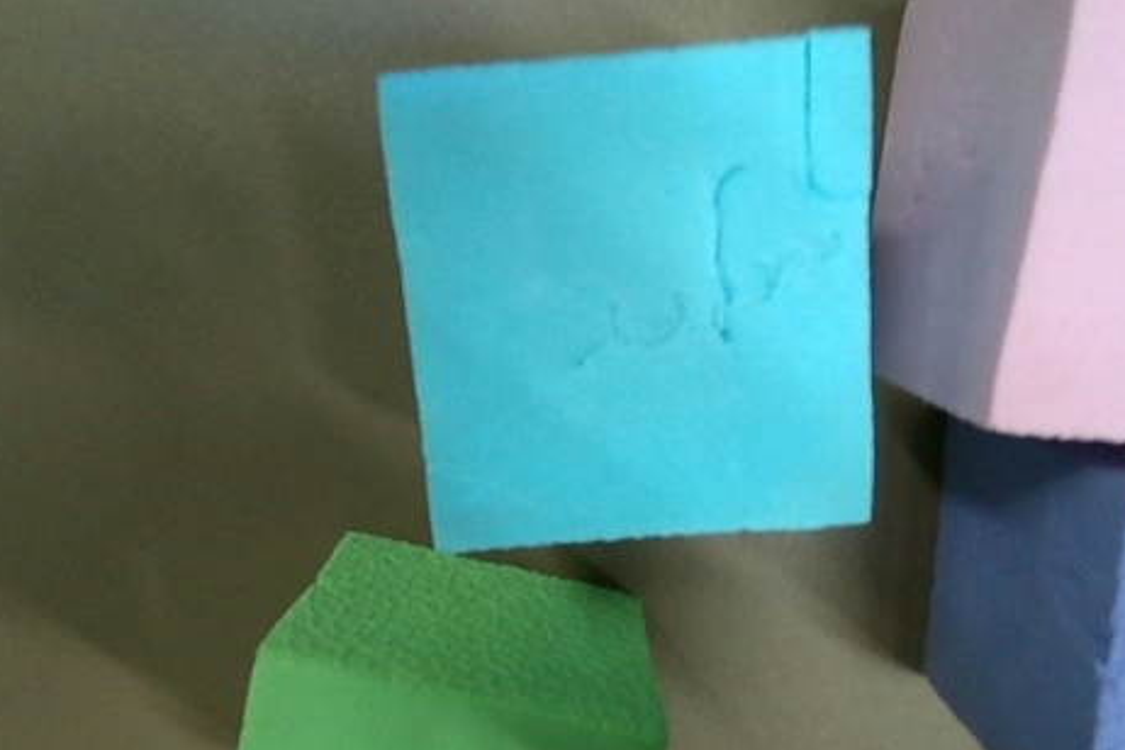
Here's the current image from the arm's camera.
If you listed the objects in the order a Hebrew reader scans a line, which comes first, the blue block at column 634, row 230 or the pink block at column 1094, row 193?
the pink block
Suppose someone rolled the pink block at column 1094, row 193 directly at the blue block at column 634, row 230. Would it head toward the left or right of the photo?
left
